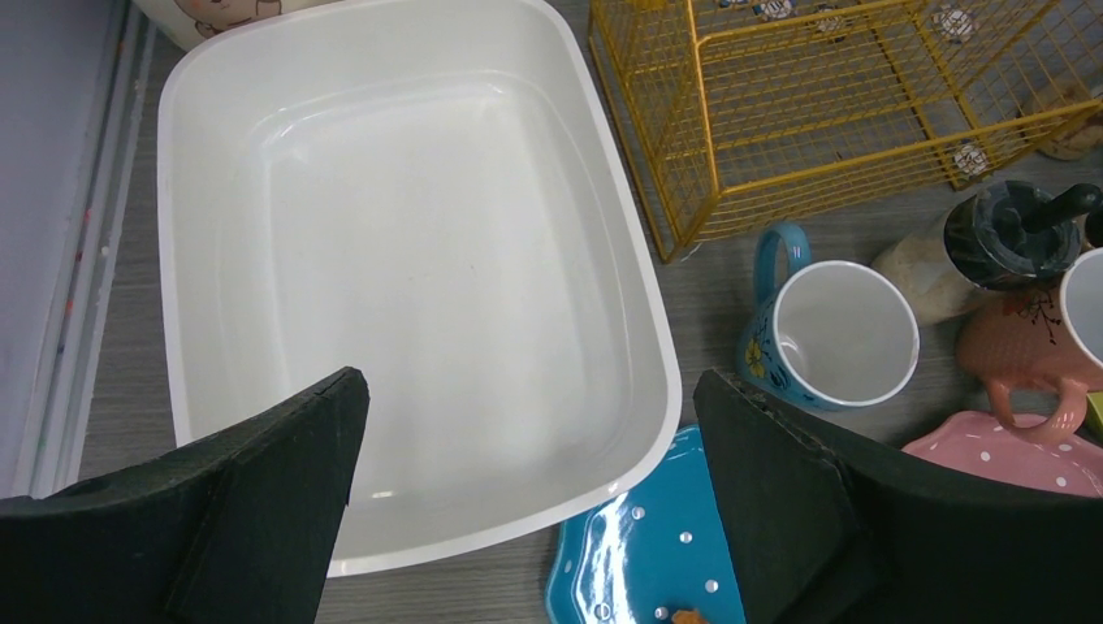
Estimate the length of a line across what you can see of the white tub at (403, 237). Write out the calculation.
Physical span ~ 27.6 cm
Edges: (166, 335), (636, 218)
Apparent span = sqrt((636 - 166)**2 + (335 - 218)**2) = 484 px
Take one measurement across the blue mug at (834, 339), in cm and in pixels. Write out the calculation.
Physical span ~ 11.1 cm
Edges: (755, 293), (906, 381)
Apparent span = sqrt((906 - 755)**2 + (381 - 293)**2) = 175 px
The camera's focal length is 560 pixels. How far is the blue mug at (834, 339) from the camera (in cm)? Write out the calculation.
Depth = focal length * physical span / apparent span = 560 * 11.1 / 175 = 35.5 cm
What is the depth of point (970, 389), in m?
0.403
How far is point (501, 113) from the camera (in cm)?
44.9
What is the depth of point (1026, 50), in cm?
49.1
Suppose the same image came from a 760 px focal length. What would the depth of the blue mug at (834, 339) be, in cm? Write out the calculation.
Depth = focal length * physical span / apparent span = 760 * 11.1 / 175 = 48.2 cm
